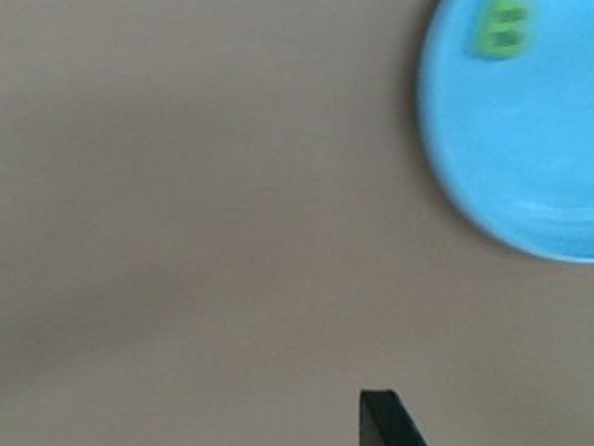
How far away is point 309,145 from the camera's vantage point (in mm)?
388

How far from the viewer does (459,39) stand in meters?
0.375

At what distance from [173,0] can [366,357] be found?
0.232 metres

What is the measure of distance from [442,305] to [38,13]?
10.89 inches

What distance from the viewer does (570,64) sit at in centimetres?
39.3

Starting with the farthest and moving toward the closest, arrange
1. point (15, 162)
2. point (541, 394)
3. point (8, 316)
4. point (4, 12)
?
1. point (541, 394)
2. point (8, 316)
3. point (15, 162)
4. point (4, 12)

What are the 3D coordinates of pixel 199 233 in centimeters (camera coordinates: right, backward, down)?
(-5.4, -39.5, 0.5)

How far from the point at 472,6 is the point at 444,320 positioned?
17.9 centimetres

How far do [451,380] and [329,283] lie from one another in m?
0.099

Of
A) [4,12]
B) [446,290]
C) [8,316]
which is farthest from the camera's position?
[446,290]

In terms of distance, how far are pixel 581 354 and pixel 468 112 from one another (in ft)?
0.557

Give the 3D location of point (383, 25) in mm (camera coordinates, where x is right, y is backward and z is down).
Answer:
(44, -373, -103)

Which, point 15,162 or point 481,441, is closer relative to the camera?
point 15,162

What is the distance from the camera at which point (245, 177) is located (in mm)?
389

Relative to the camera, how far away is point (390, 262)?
420 millimetres

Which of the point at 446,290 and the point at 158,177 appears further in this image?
the point at 446,290

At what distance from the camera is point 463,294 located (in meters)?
0.434

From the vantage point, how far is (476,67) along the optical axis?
38.4 centimetres

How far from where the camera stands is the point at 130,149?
373mm

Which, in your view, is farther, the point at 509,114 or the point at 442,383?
the point at 442,383

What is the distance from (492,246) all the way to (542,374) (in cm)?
9.1

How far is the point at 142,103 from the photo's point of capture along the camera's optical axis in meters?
0.366

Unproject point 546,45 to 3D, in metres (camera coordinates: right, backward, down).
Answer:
(0.129, -0.387, -0.093)
